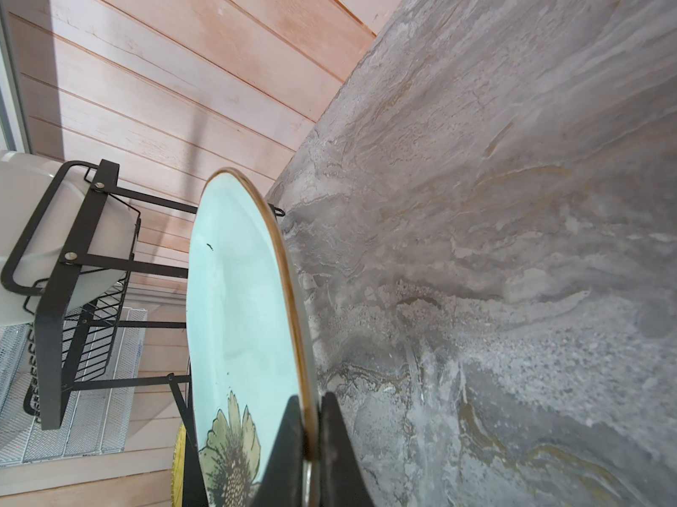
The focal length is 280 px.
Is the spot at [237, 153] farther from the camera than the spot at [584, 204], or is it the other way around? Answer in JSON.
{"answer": "spot at [237, 153]"}

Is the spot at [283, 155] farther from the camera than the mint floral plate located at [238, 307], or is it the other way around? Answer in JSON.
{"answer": "spot at [283, 155]"}

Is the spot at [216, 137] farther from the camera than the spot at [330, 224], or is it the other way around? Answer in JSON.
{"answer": "spot at [216, 137]"}

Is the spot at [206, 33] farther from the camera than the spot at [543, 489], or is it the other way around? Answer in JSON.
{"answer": "spot at [206, 33]"}

